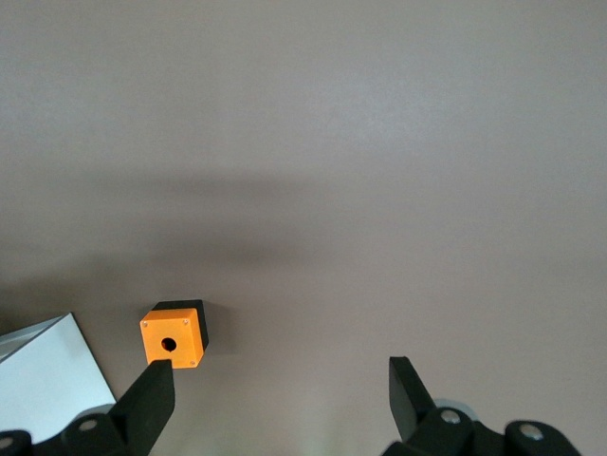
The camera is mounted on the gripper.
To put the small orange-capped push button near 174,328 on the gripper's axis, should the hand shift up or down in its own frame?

Down

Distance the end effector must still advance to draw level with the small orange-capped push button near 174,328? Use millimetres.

333 mm

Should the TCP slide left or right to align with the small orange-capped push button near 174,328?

Left

